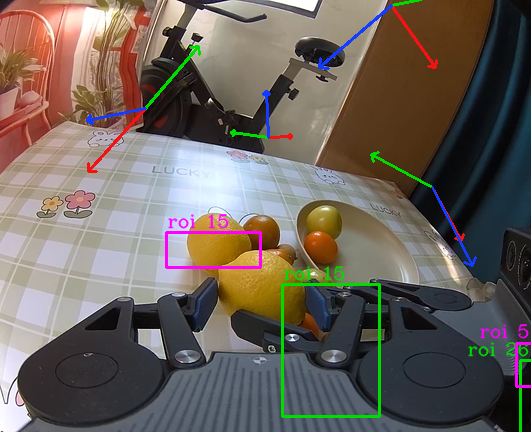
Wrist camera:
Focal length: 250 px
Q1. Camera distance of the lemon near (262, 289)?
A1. roughly 138 mm

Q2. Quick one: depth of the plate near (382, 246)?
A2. roughly 352 mm

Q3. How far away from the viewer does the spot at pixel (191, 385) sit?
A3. roughly 48 mm

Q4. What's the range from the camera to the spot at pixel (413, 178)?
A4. roughly 646 mm

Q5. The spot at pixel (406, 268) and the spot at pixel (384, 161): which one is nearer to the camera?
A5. the spot at pixel (406, 268)

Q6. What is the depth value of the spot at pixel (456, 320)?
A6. roughly 106 mm

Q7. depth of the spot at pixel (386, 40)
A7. roughly 456 mm

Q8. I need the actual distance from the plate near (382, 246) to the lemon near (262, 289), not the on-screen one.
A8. roughly 285 mm

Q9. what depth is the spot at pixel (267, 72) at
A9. roughly 1141 mm

